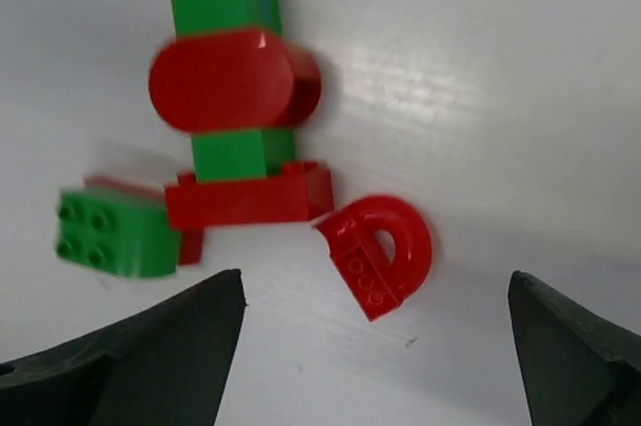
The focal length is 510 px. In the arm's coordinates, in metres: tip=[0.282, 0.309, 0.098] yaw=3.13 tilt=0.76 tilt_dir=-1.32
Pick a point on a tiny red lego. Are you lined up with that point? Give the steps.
Tiny red lego: at (380, 280)
Going straight down, the gripper lands at: (418, 243)
Offset right in the picture ≈ -0.015 m
Offset up in the picture ≈ -0.015 m
Picture right, in the arm's axes = (cos(yaw), sin(yaw)) = (cos(3.13), sin(3.13)) = (-1.000, 0.012)
Picture up, in the arm's axes = (-sin(yaw), cos(yaw)) = (-0.012, -1.000)
Move = offset right × picture right + offset up × picture up = -0.015 × (-1.000, 0.012) + (-0.015) × (-0.012, -1.000) = (0.015, 0.015) m
Target = tip + move = (0.282, 0.309) + (0.015, 0.015) = (0.297, 0.324) m
Length of the move = √(0.015² + 0.015²) = 0.021 m
Lined up (within 0.02 m)? 0.021 ≥ 0.02, so no
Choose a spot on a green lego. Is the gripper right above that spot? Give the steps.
Green lego: at (114, 231)
Going straight down, the gripper lands at: (418, 243)
Offset right in the picture ≈ -0.125 m
Offset up in the picture ≈ 0.005 m
Picture right, in the arm's axes = (cos(yaw), sin(yaw)) = (cos(3.13), sin(3.13)) = (-1.000, 0.012)
Picture up, in the arm's axes = (-sin(yaw), cos(yaw)) = (-0.012, -1.000)
Move = offset right × picture right + offset up × picture up = -0.125 × (-1.000, 0.012) + 0.005 × (-0.012, -1.000) = (0.125, -0.007) m
Target = tip + move = (0.282, 0.309) + (0.125, -0.007) = (0.407, 0.302) m
Length of the move = √(0.125² + (-0.007)²) = 0.125 m
Lined up (within 0.02 m)? 0.125 ≥ 0.02, so no
